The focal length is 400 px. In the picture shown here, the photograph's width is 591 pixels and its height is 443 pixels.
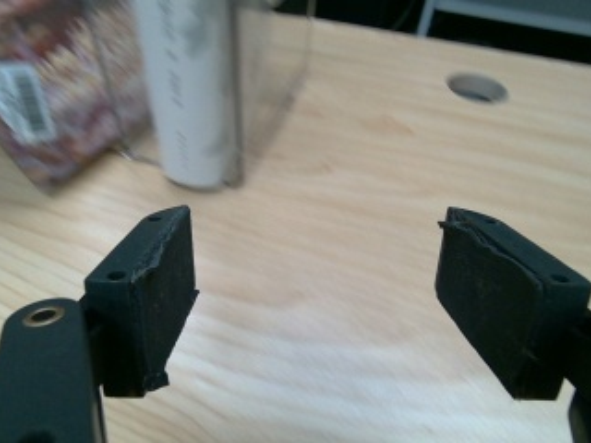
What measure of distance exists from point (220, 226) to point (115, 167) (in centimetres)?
8.7

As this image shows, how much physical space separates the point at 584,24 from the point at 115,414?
1918mm

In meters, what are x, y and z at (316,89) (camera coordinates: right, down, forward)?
(0.017, -0.108, 0.328)

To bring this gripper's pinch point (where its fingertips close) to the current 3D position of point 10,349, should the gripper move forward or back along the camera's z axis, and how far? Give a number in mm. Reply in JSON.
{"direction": "back", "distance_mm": 56}

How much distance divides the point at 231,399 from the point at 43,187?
16.0cm

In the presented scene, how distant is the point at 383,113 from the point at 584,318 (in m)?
0.261

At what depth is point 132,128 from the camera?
25.8 cm

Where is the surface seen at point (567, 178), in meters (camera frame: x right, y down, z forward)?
(0.179, -0.029, 0.267)

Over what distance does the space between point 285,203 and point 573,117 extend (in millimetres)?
250

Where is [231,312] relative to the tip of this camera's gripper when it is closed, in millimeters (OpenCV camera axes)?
(-35, 36, 75)

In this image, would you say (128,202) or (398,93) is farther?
(398,93)

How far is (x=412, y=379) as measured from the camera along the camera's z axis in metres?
0.171

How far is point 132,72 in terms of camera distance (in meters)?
0.247

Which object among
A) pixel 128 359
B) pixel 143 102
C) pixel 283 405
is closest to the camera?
pixel 128 359

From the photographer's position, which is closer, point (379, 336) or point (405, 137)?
point (379, 336)

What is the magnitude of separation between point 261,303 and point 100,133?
151 mm

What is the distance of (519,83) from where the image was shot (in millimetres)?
354

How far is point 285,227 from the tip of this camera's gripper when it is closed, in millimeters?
113

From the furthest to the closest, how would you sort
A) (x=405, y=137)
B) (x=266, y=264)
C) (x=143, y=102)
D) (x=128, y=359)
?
(x=405, y=137) → (x=143, y=102) → (x=266, y=264) → (x=128, y=359)

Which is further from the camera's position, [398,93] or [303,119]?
[398,93]

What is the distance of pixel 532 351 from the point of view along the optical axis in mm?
71

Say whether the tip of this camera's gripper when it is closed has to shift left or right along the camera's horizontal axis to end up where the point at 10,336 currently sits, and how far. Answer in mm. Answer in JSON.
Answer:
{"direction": "left", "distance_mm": 48}

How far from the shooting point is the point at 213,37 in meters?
0.177

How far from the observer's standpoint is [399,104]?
320mm

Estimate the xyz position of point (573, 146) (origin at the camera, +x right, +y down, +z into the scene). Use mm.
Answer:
(200, -54, 293)

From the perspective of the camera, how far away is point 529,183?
0.262 metres

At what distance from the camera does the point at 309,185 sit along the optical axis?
0.819 feet
